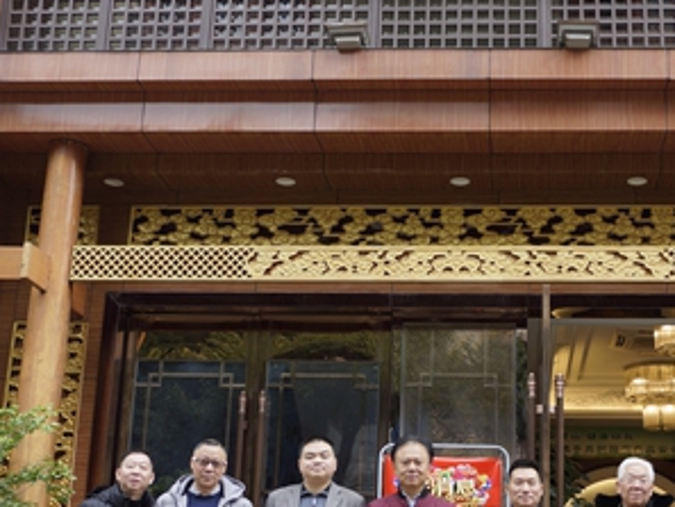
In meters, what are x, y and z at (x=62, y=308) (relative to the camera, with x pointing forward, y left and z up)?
(7.20, 1.63, -0.32)

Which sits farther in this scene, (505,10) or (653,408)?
(653,408)

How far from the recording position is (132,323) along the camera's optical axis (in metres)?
8.22

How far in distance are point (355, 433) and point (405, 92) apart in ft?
7.64

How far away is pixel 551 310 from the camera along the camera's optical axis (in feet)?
24.6

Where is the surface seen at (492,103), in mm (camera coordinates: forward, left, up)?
(6945, -902, 876)

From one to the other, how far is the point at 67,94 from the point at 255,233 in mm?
1596

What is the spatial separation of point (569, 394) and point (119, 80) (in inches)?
263

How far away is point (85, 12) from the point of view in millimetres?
7588

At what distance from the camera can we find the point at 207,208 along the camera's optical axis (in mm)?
8252

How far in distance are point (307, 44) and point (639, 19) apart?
201cm

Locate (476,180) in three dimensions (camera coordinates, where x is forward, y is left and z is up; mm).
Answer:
(7760, -905, 474)

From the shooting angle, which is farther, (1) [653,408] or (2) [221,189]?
(1) [653,408]

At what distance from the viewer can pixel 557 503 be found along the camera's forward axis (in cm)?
710

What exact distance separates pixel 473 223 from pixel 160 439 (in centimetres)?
254

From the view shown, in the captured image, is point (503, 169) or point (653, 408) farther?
point (653, 408)

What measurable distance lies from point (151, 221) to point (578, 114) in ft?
10.1

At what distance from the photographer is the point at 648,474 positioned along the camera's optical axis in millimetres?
4666

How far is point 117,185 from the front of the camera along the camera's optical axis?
8104mm

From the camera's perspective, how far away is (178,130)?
7.15 meters

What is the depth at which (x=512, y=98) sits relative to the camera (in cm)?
693
